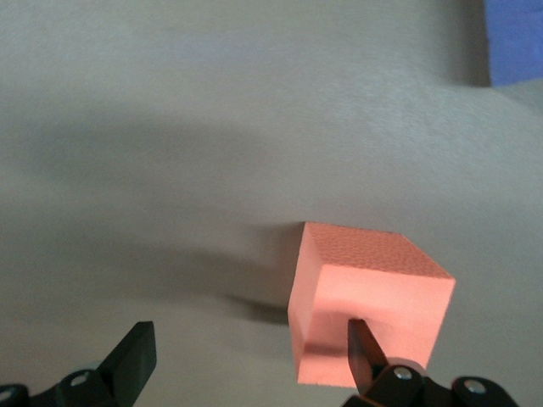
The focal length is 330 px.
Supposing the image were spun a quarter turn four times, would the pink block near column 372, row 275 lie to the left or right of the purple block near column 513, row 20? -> Left
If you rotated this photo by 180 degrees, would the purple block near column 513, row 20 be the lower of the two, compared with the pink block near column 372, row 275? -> Yes
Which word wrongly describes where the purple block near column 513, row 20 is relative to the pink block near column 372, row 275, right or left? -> Left
